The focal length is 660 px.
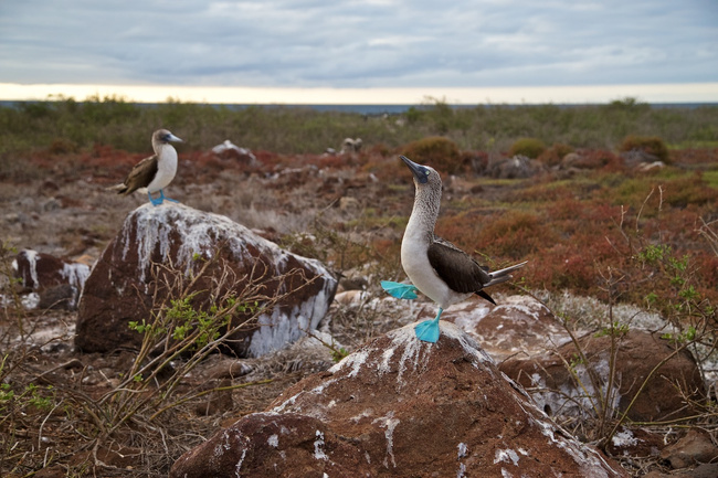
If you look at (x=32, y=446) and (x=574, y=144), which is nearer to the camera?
(x=32, y=446)

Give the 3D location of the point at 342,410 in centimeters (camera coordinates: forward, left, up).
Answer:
(274, 7, -72)

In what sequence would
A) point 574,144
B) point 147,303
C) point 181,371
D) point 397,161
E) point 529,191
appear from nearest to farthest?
point 181,371
point 147,303
point 529,191
point 397,161
point 574,144

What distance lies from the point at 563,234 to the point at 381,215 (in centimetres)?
400

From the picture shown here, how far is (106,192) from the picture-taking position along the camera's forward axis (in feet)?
49.9

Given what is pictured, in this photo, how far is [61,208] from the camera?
13.8m

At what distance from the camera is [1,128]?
24938 mm

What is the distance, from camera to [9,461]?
10.7 ft

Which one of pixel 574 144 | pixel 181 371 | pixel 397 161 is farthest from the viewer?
pixel 574 144

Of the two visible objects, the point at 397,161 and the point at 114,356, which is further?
the point at 397,161

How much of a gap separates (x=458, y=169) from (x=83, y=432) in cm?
1559

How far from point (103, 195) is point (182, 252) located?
34.2 feet

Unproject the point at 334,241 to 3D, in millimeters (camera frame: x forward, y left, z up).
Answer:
(6695, 254, -23)

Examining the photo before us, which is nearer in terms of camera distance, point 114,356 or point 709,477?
point 709,477

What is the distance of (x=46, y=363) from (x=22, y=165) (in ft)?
47.6

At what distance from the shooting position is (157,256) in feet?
17.6

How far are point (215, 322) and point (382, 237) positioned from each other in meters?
6.59

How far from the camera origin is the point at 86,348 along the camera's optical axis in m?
5.53

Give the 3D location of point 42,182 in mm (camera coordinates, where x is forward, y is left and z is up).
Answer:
(16281, 7864, 1400)

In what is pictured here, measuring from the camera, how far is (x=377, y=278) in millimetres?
6488

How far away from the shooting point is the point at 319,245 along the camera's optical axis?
715cm

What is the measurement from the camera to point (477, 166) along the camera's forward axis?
61.1 ft

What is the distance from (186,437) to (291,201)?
10505 mm
